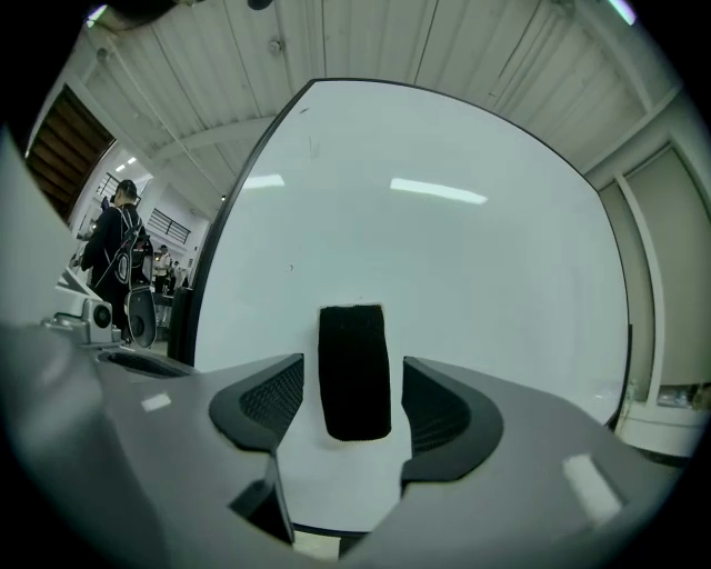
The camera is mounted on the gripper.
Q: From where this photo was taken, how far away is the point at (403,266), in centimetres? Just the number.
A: 15.9
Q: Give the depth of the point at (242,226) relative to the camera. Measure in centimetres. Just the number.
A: 16.7
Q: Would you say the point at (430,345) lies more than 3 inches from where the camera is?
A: yep
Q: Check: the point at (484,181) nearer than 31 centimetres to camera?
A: yep
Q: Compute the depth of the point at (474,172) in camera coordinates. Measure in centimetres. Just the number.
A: 18.9
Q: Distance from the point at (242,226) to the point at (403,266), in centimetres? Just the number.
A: 18.4
